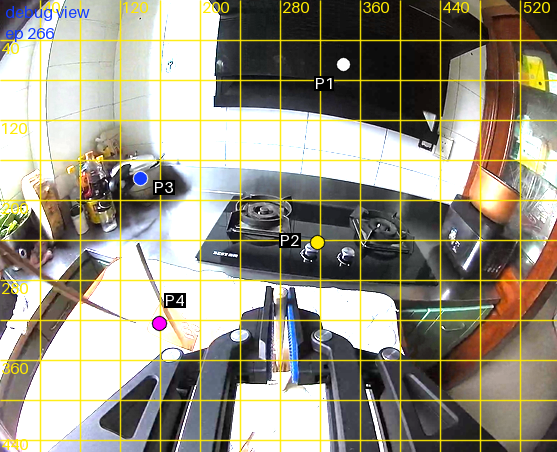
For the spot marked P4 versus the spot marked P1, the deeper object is the spot marked P1.
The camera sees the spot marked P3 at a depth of 76.5 cm.
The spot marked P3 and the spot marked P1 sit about 88.6 cm from each other.
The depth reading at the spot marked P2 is 69.6 cm.
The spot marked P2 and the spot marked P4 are 54.3 cm apart.
